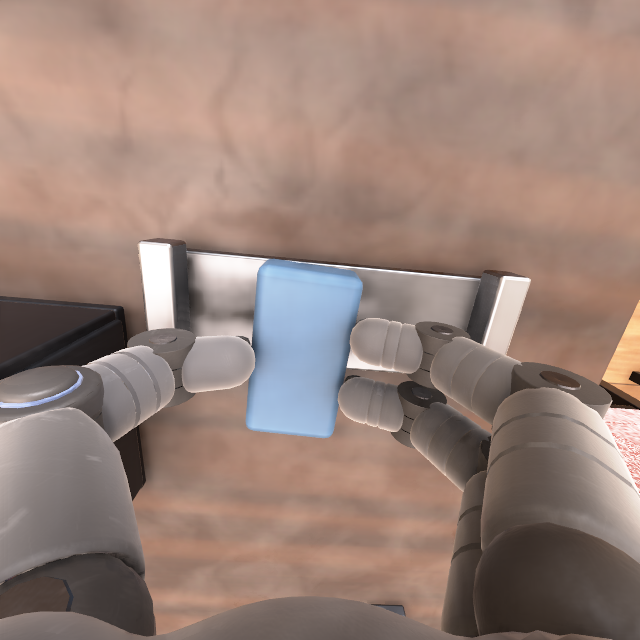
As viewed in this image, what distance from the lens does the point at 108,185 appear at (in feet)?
0.477

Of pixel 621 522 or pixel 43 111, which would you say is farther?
pixel 43 111

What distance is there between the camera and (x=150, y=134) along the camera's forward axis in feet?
0.455

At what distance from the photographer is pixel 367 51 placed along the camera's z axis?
13.0cm

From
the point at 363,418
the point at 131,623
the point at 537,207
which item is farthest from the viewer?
the point at 537,207

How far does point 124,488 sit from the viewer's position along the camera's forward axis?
64 mm

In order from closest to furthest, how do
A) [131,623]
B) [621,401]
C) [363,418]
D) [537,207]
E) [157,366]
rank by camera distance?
1. [131,623]
2. [157,366]
3. [363,418]
4. [537,207]
5. [621,401]

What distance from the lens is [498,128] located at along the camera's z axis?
0.464ft

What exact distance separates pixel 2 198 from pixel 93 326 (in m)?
0.079

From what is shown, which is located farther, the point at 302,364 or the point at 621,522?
the point at 302,364

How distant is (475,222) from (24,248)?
0.236 metres

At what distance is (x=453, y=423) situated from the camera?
0.367 feet

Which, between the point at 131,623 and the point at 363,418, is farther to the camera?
the point at 363,418

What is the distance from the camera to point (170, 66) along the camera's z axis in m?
0.130

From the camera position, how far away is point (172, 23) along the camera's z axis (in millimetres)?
125

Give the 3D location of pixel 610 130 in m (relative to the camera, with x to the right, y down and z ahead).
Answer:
(0.140, -0.091, 0.143)

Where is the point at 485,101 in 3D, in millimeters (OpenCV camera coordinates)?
(77, -101, 138)

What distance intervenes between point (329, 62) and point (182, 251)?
0.353 ft

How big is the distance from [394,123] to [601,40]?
9.5 cm

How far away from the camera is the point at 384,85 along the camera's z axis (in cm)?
13.5

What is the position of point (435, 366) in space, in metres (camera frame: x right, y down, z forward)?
(0.043, 0.017, 0.109)

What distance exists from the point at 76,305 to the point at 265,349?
109 mm
